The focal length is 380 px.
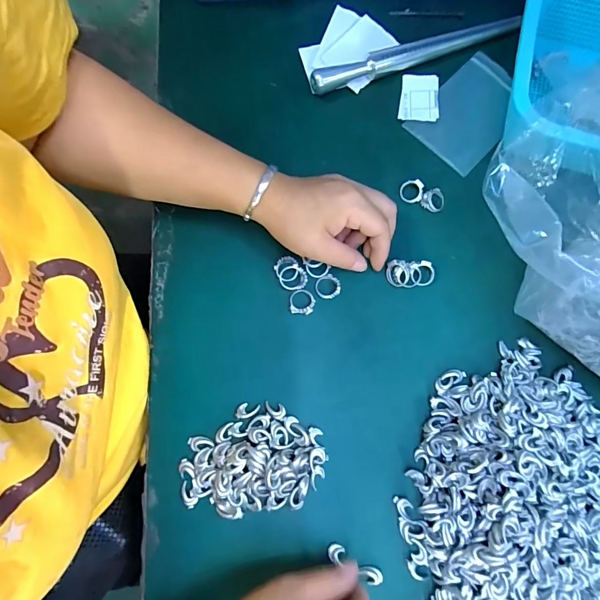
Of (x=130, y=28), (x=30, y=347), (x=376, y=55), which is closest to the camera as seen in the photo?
(x=30, y=347)

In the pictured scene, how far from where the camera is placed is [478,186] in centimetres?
36.2

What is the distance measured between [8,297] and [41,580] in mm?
152

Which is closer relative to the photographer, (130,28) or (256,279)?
(256,279)

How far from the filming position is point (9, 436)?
0.174 m

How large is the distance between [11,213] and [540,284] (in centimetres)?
35.5

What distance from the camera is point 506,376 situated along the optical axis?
0.317 meters

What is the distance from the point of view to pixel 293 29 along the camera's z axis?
0.389 metres

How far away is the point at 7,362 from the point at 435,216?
33.9 cm

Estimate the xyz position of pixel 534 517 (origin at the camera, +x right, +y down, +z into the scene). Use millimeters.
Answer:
(173, 160, 275)

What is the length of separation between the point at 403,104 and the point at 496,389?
0.928ft

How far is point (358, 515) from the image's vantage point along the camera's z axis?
0.992ft

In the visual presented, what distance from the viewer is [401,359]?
0.329 metres

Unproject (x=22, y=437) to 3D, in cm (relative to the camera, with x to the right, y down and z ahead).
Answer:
(-13.4, 6.6, 18.2)

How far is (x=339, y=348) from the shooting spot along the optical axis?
0.330m

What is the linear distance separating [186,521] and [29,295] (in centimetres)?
20.9

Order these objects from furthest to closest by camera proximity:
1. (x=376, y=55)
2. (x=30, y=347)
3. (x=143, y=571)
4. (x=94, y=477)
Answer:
(x=376, y=55)
(x=143, y=571)
(x=94, y=477)
(x=30, y=347)

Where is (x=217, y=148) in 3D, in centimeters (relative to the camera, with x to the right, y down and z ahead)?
(-6.6, -12.1, 30.2)

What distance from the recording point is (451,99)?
1.237 ft

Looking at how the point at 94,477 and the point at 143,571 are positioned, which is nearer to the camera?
the point at 94,477

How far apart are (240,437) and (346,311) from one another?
0.140 m

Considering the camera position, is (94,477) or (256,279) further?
(256,279)

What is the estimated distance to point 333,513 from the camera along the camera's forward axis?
30.2 cm
